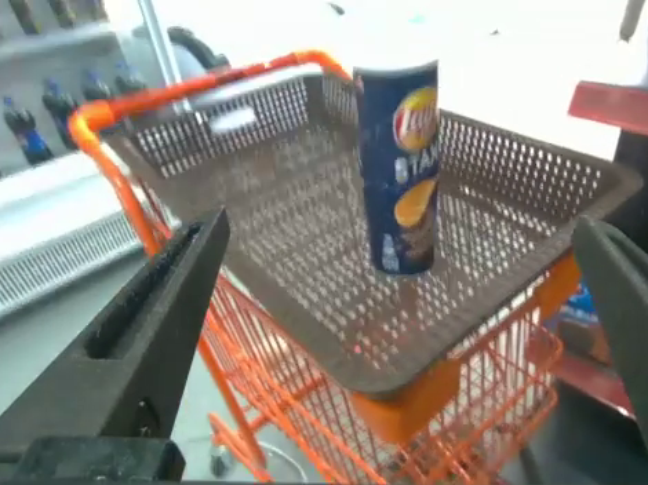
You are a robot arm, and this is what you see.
* **sensor-to-can at (x=399, y=160) distance:** 365 mm.
* **breadth of the can at (x=399, y=160):** 66 mm.
